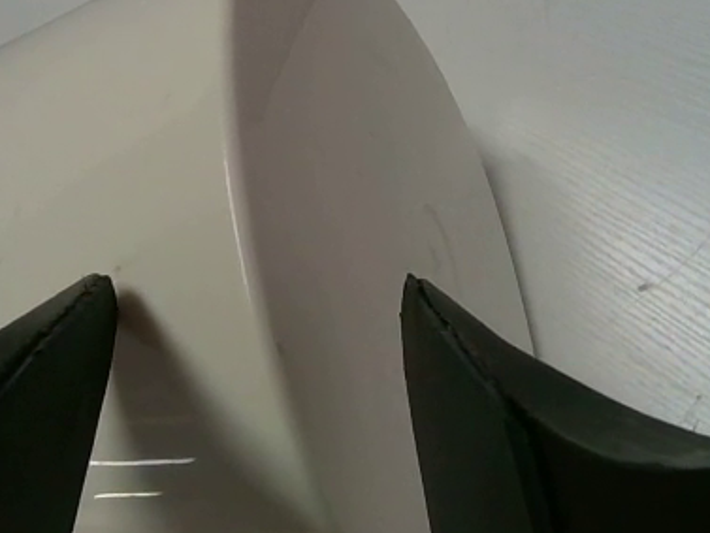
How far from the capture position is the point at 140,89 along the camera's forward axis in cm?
14.9

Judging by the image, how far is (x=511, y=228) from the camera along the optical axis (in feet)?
1.213

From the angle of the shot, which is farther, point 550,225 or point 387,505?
point 550,225

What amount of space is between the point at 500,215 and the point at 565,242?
0.035m

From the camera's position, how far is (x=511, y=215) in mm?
371

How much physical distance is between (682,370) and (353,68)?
205 mm

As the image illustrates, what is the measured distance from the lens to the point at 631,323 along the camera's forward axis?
13.24 inches

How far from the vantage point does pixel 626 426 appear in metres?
0.081

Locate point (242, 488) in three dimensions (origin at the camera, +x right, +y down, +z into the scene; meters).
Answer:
(-0.021, 0.041, 0.138)

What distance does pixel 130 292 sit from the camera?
0.140 m

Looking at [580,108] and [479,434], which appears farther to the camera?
[580,108]

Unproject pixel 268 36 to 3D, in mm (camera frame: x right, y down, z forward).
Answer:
(-19, -52, 162)

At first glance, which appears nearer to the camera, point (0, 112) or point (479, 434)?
point (479, 434)

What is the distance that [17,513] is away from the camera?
9.5cm

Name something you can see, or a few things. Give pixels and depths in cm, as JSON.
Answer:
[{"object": "cream cabinet", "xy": [161, 181], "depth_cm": 14.0}]

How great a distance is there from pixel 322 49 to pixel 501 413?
12.9 cm

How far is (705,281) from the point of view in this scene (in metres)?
0.326

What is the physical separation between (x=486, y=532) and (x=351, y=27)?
0.161 metres
